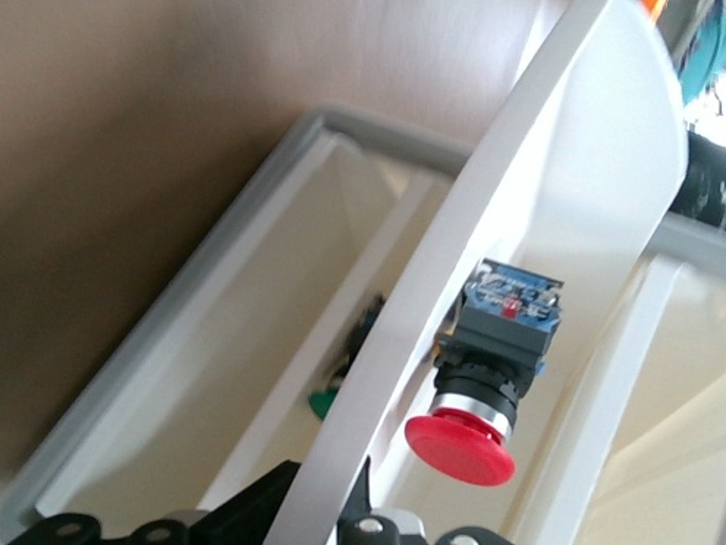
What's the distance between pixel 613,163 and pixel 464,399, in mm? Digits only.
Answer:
135
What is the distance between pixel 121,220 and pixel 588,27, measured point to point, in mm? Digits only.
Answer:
209
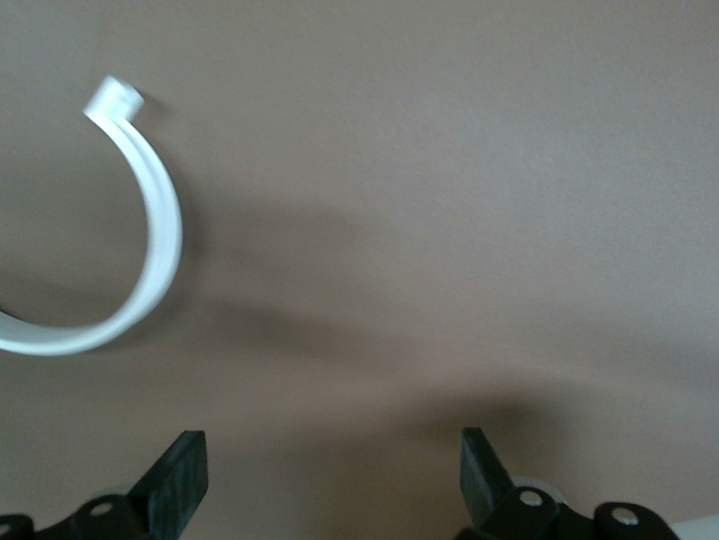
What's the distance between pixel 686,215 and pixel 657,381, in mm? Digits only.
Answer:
117
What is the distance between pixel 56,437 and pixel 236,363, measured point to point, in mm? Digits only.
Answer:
138
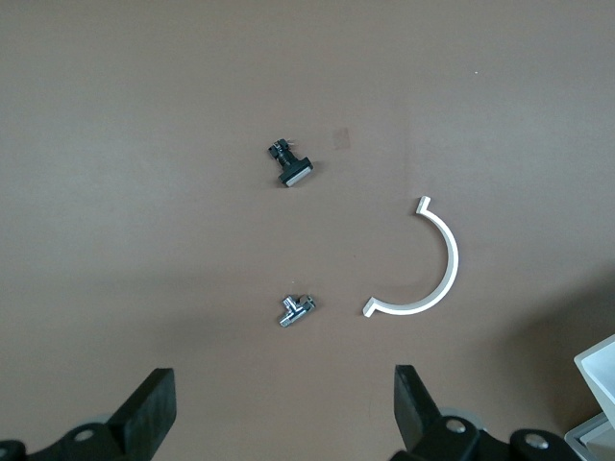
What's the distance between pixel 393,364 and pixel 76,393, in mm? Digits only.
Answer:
503
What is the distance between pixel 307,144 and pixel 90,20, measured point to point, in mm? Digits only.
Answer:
367
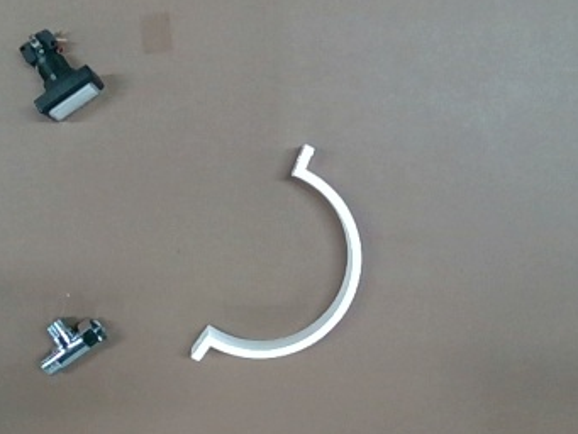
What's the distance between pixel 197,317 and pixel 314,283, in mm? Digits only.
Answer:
101
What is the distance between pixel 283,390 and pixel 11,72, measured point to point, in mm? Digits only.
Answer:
344
